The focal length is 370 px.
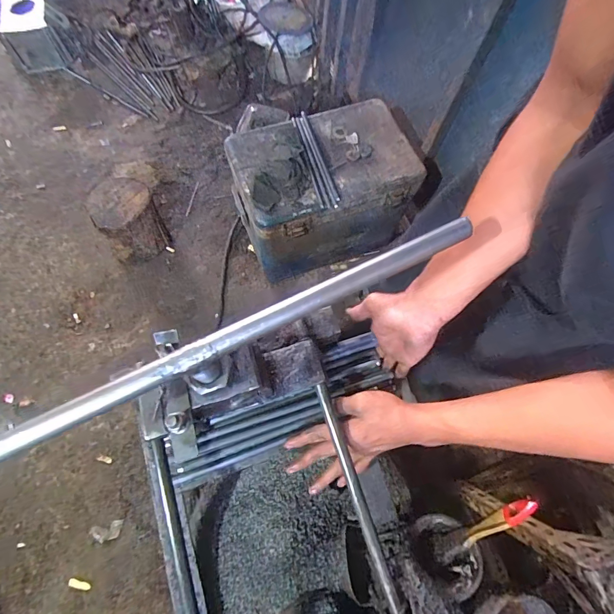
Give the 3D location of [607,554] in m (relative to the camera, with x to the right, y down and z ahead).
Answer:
(0.459, 0.377, 0.571)

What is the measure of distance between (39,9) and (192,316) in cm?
153.4

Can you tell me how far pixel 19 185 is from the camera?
143.7cm

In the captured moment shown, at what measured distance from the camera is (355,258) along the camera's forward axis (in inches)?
53.46

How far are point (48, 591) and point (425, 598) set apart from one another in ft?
3.528

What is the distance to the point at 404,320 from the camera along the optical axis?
1.492 ft

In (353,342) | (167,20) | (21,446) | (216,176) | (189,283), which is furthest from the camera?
(167,20)

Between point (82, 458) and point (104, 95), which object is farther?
point (104, 95)

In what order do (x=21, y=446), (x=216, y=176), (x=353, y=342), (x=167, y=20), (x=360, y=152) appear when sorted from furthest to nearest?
(x=167, y=20) → (x=216, y=176) → (x=360, y=152) → (x=353, y=342) → (x=21, y=446)

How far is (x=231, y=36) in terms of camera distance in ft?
5.273

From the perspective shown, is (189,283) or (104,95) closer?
(189,283)

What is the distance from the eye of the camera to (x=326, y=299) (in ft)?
0.955

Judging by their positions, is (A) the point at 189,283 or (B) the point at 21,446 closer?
(B) the point at 21,446

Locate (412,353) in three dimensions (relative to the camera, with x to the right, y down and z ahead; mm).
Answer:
(135, 59, 478)

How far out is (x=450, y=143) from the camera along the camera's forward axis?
3.456 ft

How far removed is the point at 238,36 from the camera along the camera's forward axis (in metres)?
1.620

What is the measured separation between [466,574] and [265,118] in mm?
1617

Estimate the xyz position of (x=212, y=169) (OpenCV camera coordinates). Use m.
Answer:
(-0.373, -0.546, 1.484)

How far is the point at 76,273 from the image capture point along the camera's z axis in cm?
129.5

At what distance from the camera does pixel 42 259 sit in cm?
130.9

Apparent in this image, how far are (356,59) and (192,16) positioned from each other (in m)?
0.768

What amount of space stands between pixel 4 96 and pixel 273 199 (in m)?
1.467

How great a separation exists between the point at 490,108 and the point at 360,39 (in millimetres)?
677
